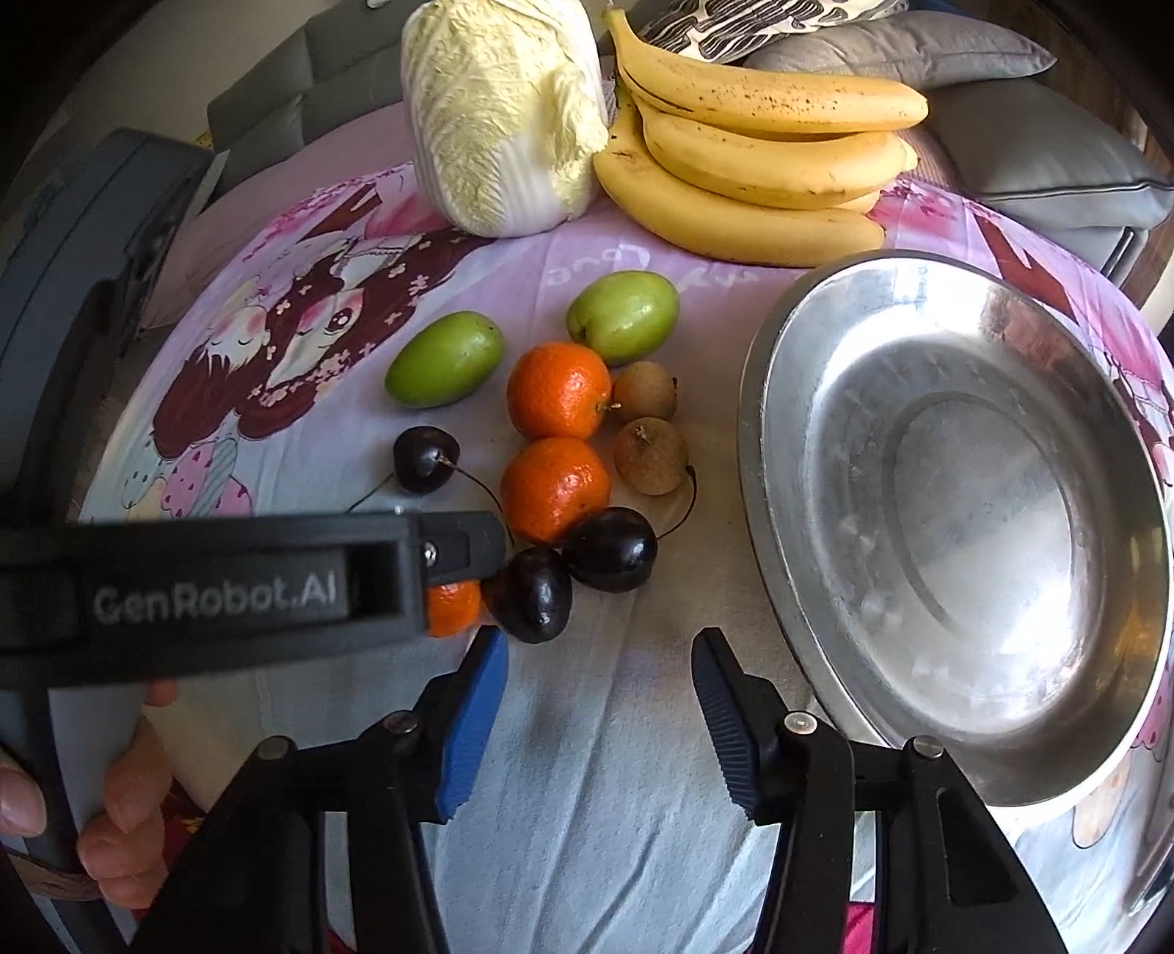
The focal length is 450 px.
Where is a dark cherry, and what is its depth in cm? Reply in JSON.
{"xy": [609, 551], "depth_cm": 13.0}
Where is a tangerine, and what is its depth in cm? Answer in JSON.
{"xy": [560, 385], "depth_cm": 14.6}
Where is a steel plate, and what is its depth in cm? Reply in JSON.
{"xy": [955, 514], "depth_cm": 13.1}
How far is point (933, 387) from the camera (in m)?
0.151
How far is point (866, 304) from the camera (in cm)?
15.0
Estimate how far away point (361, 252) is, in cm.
25.9
